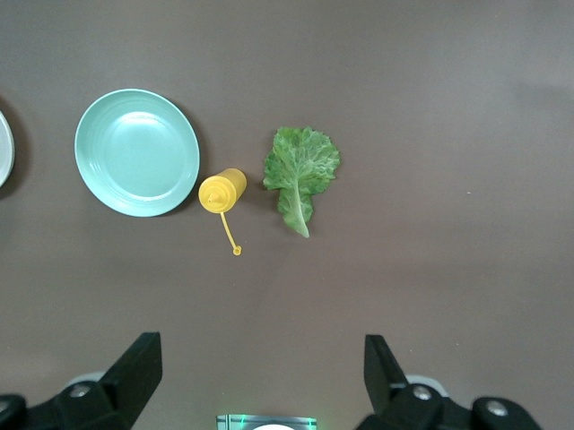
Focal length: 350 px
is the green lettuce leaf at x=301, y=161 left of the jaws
no
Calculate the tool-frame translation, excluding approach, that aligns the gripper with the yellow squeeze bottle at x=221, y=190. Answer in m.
Shift 0.069 m to the left and 0.061 m up.
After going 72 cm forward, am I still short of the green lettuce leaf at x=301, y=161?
no
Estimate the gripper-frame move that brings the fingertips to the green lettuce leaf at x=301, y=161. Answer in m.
The fingertips will meet the green lettuce leaf at x=301, y=161 after a gripper-frame move of 0.034 m to the right, 0.101 m up and 0.398 m forward.
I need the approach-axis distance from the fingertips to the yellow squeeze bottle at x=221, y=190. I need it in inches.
Estimated 10.6 in.
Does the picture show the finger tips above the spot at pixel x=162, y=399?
Yes.
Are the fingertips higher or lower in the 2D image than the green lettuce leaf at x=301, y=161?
In the 2D image, the fingertips appear lower than the green lettuce leaf at x=301, y=161.
